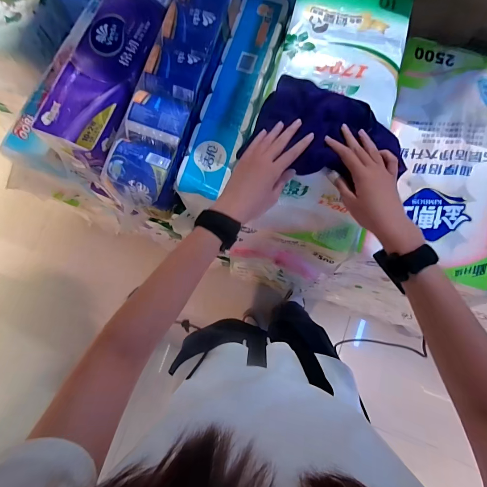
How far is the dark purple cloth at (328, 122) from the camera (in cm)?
44.5
